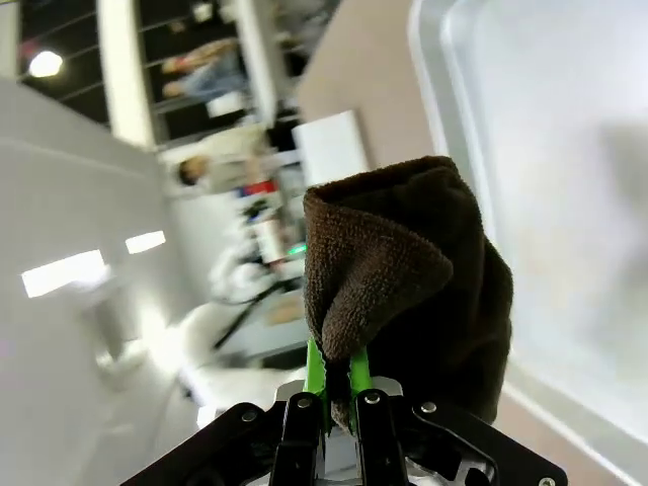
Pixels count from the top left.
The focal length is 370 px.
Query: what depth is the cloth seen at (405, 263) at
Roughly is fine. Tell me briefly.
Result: 12 cm or so.
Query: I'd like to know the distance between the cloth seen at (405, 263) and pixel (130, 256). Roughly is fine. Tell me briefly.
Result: Just about 424 cm.
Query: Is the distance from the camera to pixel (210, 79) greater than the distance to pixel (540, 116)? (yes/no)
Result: yes
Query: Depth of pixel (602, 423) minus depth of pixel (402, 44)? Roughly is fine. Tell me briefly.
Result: Around -17 cm, I think.
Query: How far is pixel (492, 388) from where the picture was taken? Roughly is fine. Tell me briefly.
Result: I'd say 14 cm.
